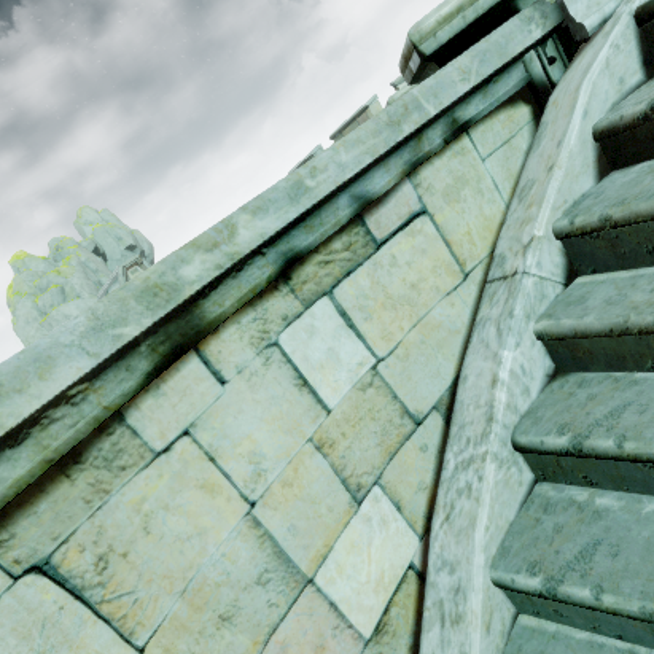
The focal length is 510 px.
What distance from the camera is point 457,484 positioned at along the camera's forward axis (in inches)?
85.0

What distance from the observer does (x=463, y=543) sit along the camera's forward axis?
2006 millimetres

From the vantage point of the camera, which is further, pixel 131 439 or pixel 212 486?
pixel 212 486

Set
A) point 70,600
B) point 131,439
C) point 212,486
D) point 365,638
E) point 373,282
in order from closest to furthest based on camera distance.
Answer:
point 70,600 → point 131,439 → point 212,486 → point 365,638 → point 373,282

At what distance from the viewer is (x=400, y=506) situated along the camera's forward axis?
2.31 m

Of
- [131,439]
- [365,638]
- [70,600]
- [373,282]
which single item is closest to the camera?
[70,600]

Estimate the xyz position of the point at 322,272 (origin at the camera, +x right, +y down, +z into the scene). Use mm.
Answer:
(-18, -232, 2318)

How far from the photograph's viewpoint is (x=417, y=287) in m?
2.59

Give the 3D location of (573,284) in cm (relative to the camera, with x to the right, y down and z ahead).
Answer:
(116, -19, 239)

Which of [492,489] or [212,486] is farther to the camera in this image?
[492,489]

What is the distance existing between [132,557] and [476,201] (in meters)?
2.29

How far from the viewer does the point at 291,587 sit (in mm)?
1877

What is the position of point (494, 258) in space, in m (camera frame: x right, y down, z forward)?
(0.83, -0.33, 2.55)

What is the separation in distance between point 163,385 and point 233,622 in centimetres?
87

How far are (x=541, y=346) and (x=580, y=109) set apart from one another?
110 centimetres

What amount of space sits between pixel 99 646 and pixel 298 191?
1744 millimetres

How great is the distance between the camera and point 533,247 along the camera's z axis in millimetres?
2335

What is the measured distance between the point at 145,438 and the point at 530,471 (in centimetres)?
162

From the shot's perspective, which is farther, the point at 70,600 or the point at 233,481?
the point at 233,481

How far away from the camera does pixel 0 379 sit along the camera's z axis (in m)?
1.37

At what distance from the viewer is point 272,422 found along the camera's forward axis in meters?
2.02

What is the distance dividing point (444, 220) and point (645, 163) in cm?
90

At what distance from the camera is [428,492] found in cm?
245
